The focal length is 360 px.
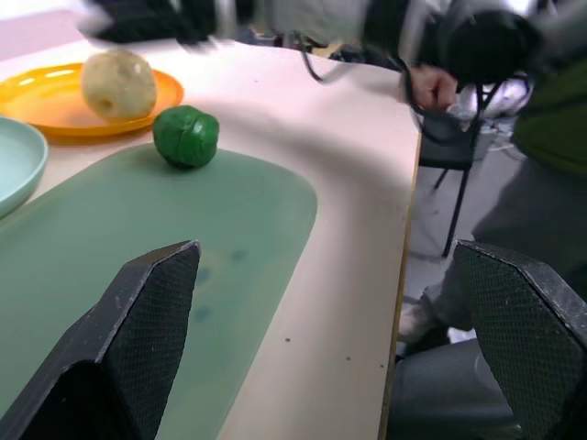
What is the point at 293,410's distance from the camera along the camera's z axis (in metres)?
0.183

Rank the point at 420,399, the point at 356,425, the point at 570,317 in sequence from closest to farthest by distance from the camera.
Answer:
the point at 570,317
the point at 356,425
the point at 420,399

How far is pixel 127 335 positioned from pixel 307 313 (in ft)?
0.581

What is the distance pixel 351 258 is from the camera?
274mm

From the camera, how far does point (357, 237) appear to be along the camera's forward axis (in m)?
0.294

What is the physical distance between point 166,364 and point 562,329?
2.99 inches

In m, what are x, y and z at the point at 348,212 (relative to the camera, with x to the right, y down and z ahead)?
(0.049, -0.007, 0.320)

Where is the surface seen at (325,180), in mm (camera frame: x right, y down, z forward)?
(31, -40, 356)

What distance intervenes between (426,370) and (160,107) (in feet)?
1.429

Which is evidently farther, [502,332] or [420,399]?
[420,399]

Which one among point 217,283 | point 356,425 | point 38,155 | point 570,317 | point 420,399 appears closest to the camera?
point 570,317

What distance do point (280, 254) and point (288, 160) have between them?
0.139m

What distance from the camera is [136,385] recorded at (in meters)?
0.064

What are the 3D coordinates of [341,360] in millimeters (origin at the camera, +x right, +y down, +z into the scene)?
(28, 81, 207)

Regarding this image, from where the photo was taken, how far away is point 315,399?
0.188 meters

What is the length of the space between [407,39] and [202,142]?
0.195 meters

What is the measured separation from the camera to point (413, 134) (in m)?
0.470

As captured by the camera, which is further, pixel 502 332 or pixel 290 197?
pixel 290 197

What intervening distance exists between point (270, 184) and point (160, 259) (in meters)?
0.262

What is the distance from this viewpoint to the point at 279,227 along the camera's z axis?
29.0 centimetres

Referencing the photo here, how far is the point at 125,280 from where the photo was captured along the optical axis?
0.230 ft

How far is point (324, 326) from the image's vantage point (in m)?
0.224

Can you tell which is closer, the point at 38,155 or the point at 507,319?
the point at 507,319
